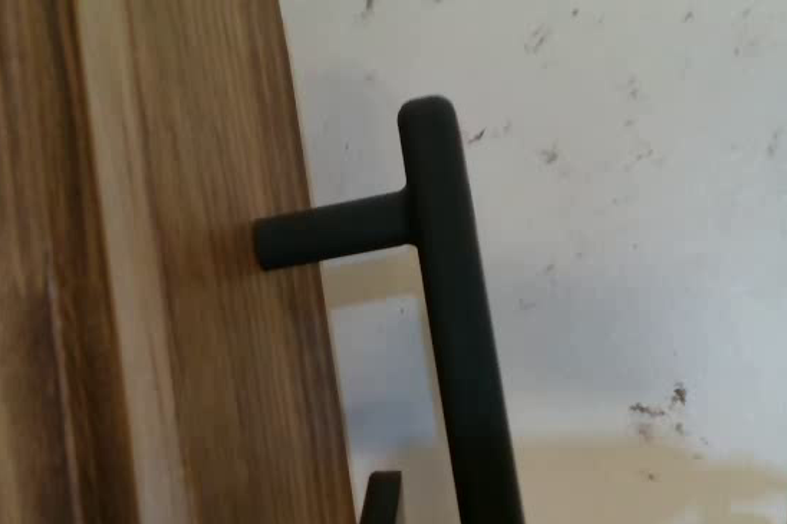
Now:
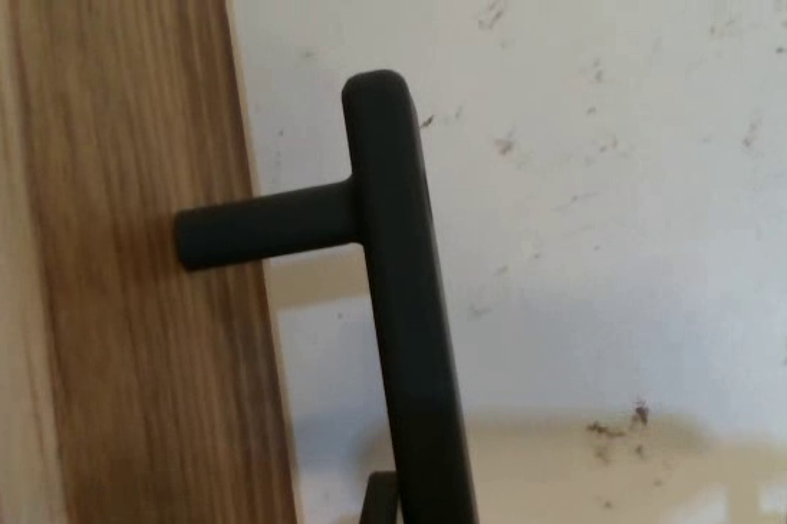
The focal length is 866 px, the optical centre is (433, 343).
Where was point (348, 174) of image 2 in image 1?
[403, 185]
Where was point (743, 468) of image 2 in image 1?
[773, 444]
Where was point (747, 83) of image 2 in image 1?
[769, 97]
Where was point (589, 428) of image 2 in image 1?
[632, 408]
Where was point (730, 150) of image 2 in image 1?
[755, 156]
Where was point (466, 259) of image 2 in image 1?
[515, 258]
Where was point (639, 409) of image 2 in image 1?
[678, 390]
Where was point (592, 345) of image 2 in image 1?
[632, 334]
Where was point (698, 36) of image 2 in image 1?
[724, 56]
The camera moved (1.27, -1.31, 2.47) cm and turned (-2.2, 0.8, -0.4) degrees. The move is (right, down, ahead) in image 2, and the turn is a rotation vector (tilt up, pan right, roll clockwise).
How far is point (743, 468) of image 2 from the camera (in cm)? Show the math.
In image 1: (773, 444)
Lens distortion: small
Corrected for the turn = (773, 444) rotated by (2.2, -0.8, 0.4) degrees = (757, 412)
Disparity in y = 412 − 468 = -56 px
Pixels from centre = 412 − 343 = 69 px
Depth = (focal length × move down − pixels from centre × move ahead) / disparity = (866 × (-1.31) − 69 × 2.47) / (-56) = (-1134.46 − 170.43) / (-56) = -1304.89 / (-56) = 23.3 cm
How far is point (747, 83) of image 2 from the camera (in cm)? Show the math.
In image 1: (769, 97)
Lens distortion: small
Corrected for the turn = (769, 97) rotated by (2.2, -0.8, 0.4) degrees = (761, 64)
Disparity in y = 64 − 83 = -19 px
Pixels from centre = 64 − 343 = -279 px
Depth = (focal length × move down − pixels from centre × move ahead) / disparity = (866 × (-1.31) − (-279) × 2.47) / (-19) = (-1134.46 − (-689.13)) / (-19) = -445.33 / (-19) = 23.4 cm
